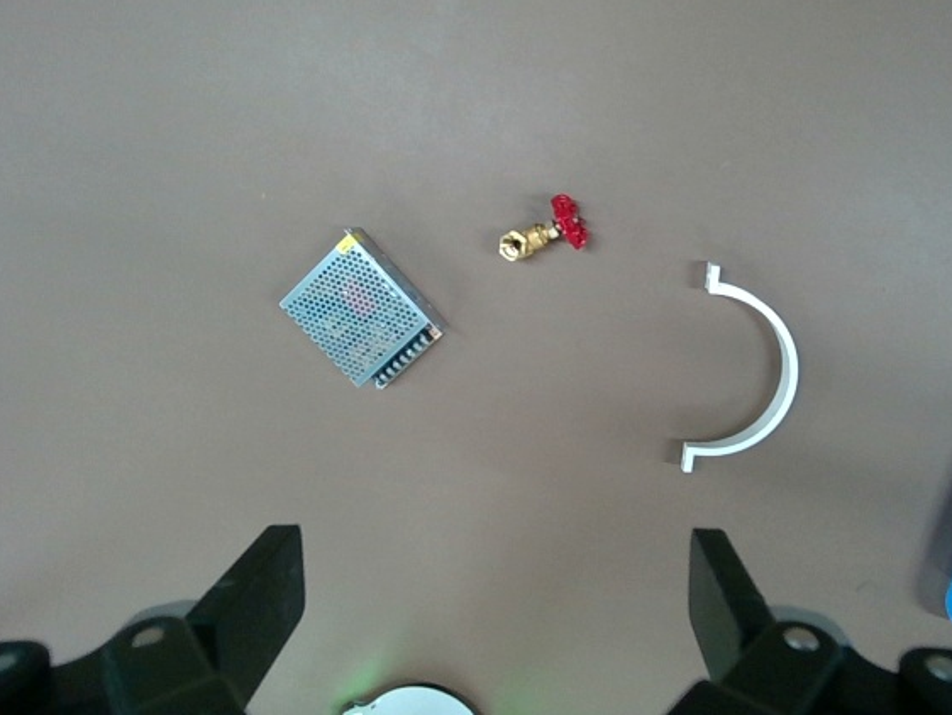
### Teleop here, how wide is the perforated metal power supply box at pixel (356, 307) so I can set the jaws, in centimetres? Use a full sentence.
The real width of the perforated metal power supply box at pixel (356, 307) is roughly 12.6 centimetres.

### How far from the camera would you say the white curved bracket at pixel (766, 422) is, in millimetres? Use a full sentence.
The white curved bracket at pixel (766, 422) has a depth from the camera of 609 millimetres.

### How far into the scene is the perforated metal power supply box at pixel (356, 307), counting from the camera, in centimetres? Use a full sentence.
The estimated depth of the perforated metal power supply box at pixel (356, 307) from the camera is 61.6 centimetres.

